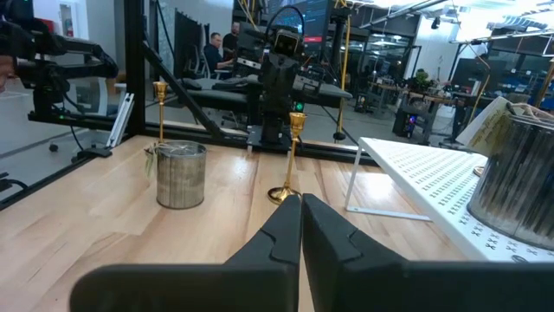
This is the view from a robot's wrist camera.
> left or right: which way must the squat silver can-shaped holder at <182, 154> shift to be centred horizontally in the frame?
right
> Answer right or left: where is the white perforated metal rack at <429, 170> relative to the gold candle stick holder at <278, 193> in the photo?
right
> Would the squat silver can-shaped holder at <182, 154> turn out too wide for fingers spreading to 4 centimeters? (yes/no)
yes
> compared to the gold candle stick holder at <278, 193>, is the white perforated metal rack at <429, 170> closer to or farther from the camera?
closer
